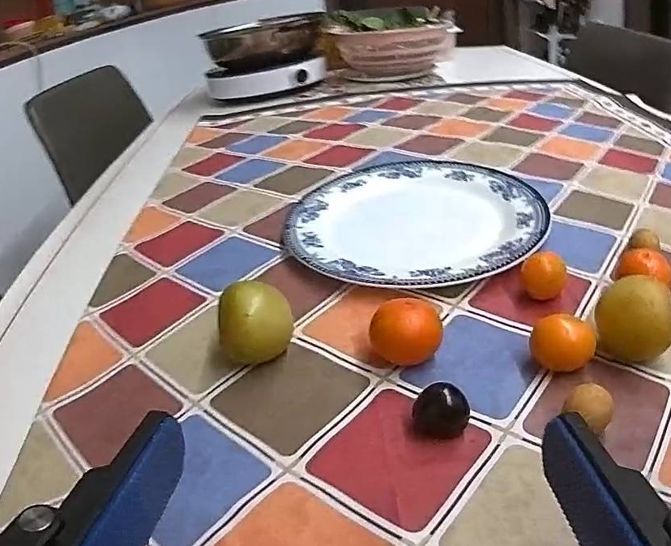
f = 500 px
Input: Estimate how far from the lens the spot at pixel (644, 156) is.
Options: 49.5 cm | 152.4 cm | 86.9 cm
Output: 49.5 cm
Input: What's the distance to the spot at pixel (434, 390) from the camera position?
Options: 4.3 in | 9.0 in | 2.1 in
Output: 9.0 in
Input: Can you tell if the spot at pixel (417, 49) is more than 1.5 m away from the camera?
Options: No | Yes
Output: No
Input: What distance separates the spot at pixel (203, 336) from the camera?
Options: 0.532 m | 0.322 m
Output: 0.322 m
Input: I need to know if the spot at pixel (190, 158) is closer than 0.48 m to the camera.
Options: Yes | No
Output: No
